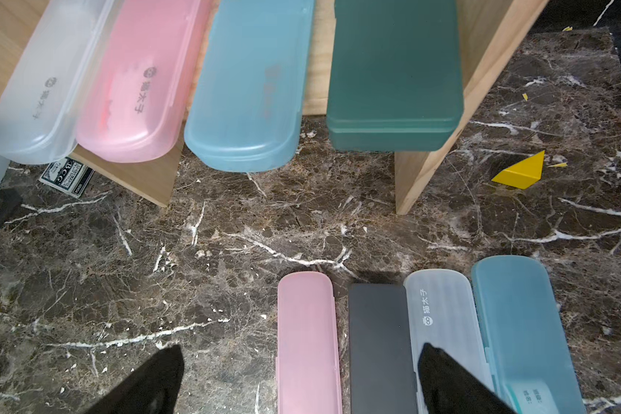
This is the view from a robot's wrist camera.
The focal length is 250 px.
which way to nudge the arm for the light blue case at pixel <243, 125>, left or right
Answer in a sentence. To center on the light blue case at pixel <243, 125>, the arm must translate left.
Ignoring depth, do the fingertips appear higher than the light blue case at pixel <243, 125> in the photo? No.
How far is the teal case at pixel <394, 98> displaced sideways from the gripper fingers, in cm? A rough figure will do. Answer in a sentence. The lateral shift required before the jaws line up with the teal case at pixel <394, 98> is 5 cm to the right.
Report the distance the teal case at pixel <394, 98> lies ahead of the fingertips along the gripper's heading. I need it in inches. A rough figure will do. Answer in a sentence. Projected onto the approach axis, the distance from the fingertips to the teal case at pixel <394, 98> comes to 3 in.
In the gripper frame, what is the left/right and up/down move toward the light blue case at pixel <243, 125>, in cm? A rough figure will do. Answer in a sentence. The sideways and vertical offset from the gripper's axis to the light blue case at pixel <243, 125> is 3 cm to the left and 7 cm up.
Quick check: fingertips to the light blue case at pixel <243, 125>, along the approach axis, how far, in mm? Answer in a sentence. Along where the gripper points, the separation between its tips and the light blue case at pixel <243, 125> is 95 mm.
